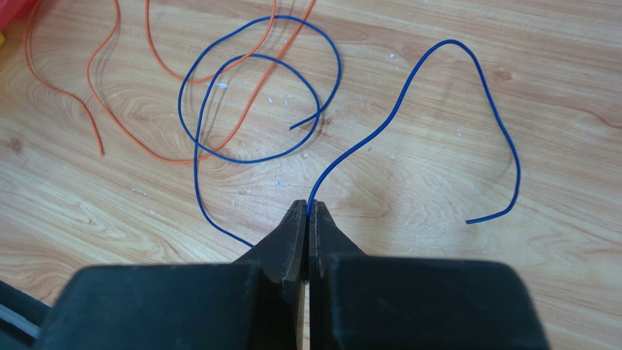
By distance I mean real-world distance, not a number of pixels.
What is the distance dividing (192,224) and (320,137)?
111 millimetres

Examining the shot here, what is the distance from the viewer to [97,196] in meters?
0.246

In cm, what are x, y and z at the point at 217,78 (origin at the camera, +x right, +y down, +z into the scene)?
(-6.3, -6.7, 22.1)

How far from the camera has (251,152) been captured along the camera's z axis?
0.215 m

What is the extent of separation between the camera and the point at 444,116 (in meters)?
0.185

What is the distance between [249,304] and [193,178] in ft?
0.670

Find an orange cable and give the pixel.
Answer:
[247, 109]

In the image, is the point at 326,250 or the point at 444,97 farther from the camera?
the point at 444,97

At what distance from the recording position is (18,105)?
0.266 m

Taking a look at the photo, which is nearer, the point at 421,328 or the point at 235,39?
the point at 421,328

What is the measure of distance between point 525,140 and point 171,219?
23.5cm

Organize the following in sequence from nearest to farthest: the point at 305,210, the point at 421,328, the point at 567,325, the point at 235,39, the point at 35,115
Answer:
the point at 421,328 → the point at 305,210 → the point at 567,325 → the point at 235,39 → the point at 35,115

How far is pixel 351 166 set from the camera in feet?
0.650

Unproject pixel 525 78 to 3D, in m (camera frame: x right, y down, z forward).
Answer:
(0.123, -0.054, 0.175)

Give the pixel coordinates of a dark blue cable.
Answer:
(387, 121)

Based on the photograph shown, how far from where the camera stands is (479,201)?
180 millimetres

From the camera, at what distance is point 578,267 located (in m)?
0.168

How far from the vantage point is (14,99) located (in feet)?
0.876

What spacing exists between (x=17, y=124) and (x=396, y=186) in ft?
1.038
